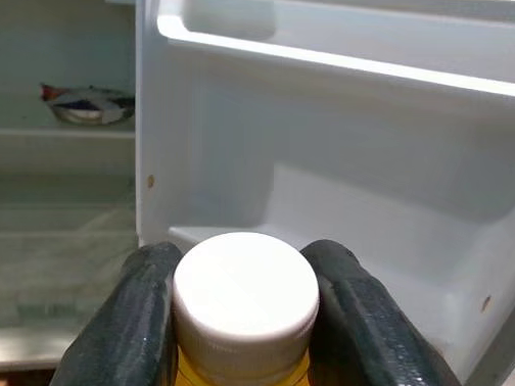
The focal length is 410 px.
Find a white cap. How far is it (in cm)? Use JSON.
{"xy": [245, 288], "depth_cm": 7.7}
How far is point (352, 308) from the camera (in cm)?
6.9
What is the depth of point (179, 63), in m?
0.387
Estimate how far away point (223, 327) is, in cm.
7.1
